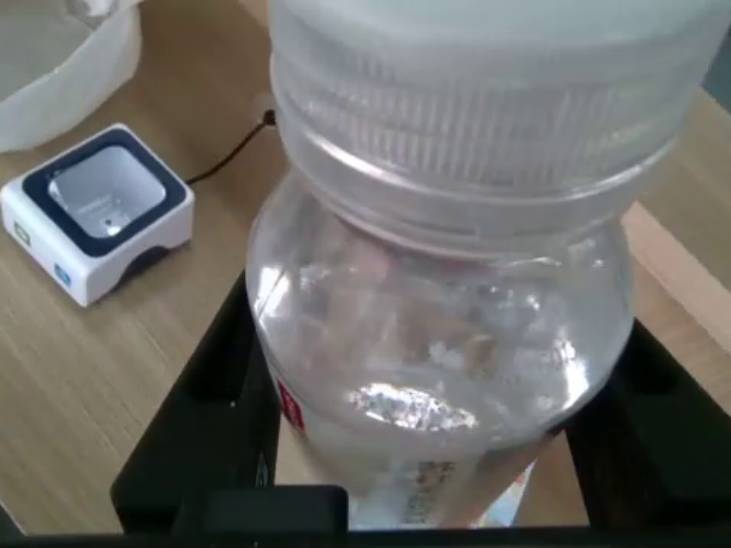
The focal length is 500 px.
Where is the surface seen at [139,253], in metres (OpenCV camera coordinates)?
(-0.173, -0.016, 0.379)

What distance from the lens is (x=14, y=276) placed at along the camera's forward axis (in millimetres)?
381

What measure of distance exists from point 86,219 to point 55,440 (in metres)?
0.157

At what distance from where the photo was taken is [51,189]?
354 millimetres

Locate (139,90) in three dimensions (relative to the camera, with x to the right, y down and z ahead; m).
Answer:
(-0.224, -0.182, 0.489)

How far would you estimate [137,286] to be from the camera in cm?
41.1

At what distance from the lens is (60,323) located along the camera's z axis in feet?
1.245

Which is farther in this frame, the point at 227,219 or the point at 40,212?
the point at 227,219

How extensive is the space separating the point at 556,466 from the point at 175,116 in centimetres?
50.5

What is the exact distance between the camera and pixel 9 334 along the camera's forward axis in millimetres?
364

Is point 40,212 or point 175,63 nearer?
point 40,212

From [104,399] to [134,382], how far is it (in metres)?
0.023

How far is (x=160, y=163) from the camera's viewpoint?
1.279 ft

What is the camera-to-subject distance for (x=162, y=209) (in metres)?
0.377

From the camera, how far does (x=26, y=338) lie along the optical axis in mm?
367

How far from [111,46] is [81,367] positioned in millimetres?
267

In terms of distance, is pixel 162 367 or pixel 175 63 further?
pixel 175 63

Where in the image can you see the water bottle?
(443,305)
